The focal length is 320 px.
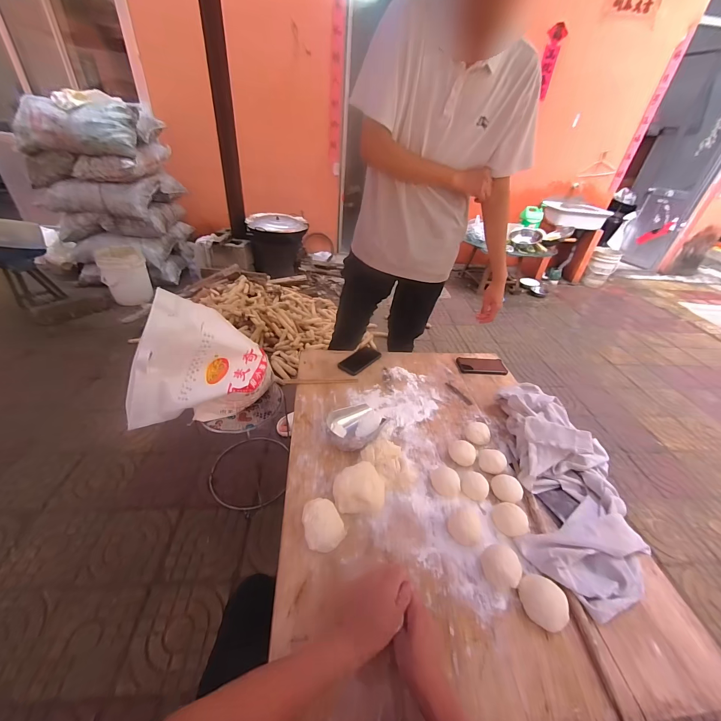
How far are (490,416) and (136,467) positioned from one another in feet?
4.762

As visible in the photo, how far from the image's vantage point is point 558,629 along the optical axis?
1.707ft

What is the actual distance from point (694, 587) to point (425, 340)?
178.2 cm

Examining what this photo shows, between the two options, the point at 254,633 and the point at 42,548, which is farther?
the point at 42,548

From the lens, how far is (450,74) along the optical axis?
80.9 centimetres

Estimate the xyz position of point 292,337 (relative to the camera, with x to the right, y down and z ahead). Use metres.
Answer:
(-0.448, -0.154, 2.077)

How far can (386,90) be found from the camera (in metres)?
0.816

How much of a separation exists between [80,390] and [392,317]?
5.669 feet

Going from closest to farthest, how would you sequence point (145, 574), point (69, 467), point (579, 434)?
point (579, 434), point (145, 574), point (69, 467)

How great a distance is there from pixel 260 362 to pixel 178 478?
2.411 ft

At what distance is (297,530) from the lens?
2.051 feet

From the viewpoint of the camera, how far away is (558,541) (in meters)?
0.619

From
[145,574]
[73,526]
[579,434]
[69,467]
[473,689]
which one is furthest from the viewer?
[69,467]

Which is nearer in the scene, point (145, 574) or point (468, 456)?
point (468, 456)

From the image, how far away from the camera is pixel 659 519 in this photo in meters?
1.342

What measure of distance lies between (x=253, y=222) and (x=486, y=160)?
2144 millimetres

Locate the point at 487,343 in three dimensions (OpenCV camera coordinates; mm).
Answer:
(998, -137, 2484)

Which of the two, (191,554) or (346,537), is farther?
(191,554)

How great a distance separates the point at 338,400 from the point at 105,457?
118.5 cm

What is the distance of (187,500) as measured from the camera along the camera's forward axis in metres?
1.258

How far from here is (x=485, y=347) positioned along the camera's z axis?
7.938ft

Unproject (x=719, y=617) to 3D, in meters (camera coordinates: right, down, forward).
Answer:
(1.220, 0.875, 1.071)

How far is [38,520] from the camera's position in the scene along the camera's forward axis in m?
1.171
